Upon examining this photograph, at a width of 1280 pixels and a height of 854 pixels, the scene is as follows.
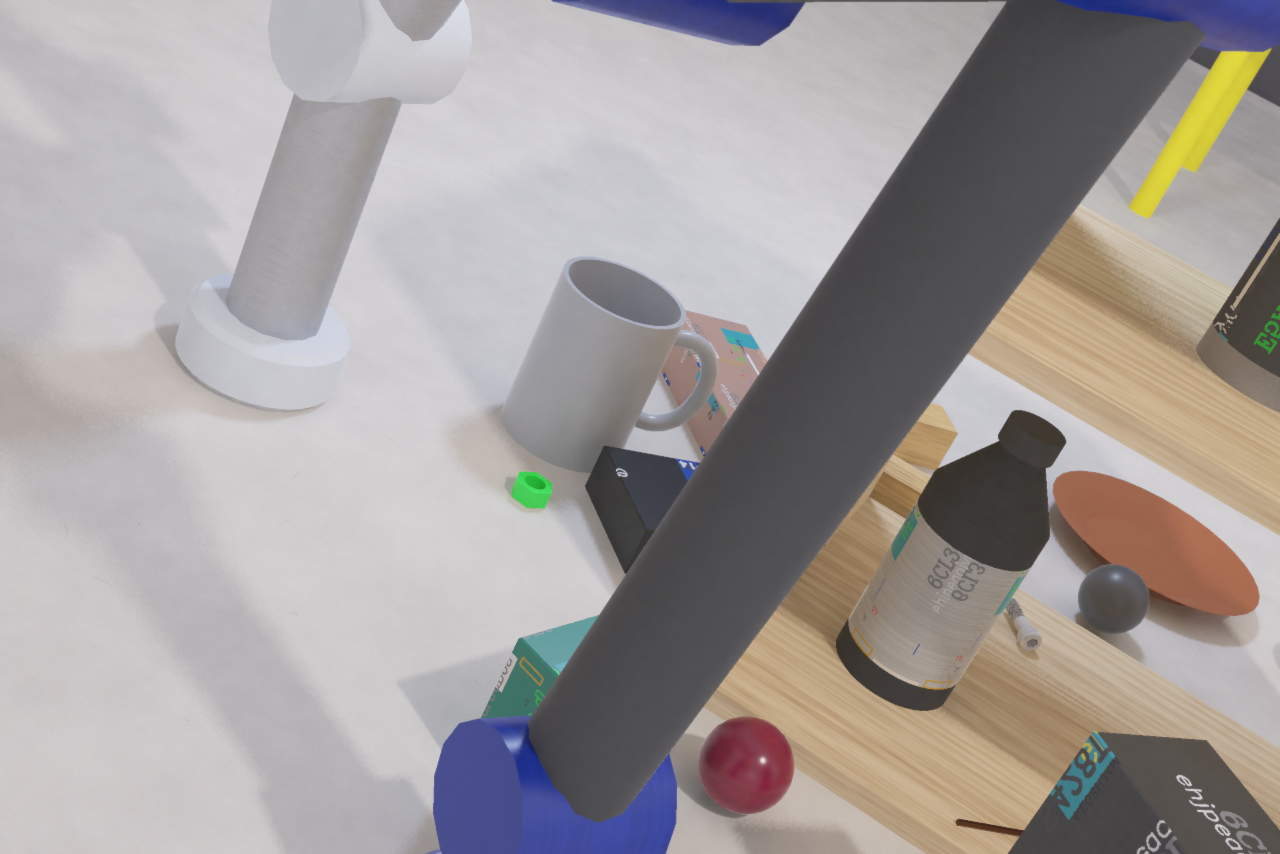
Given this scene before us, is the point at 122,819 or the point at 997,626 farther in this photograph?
the point at 997,626

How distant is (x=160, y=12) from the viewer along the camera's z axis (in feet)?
4.205

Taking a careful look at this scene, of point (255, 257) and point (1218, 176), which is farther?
point (1218, 176)

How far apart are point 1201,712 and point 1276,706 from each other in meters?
0.104

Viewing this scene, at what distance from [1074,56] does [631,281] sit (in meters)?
0.594

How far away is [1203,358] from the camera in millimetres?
791

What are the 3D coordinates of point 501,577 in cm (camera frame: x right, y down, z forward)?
(-6.8, 7.4, 83.8)

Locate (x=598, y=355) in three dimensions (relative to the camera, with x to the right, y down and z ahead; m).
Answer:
(-0.022, -0.039, 0.918)

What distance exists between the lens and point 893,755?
2.699ft

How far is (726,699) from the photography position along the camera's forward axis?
0.809 m

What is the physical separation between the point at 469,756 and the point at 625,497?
0.353 m

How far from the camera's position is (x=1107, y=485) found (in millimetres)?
1212

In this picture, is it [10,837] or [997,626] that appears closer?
[10,837]

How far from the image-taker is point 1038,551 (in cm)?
82.9

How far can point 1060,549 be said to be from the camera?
112.8cm

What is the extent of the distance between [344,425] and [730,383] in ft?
0.877

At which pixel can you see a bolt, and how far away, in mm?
(1023,627), 968 mm

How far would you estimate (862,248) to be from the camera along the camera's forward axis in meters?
0.435
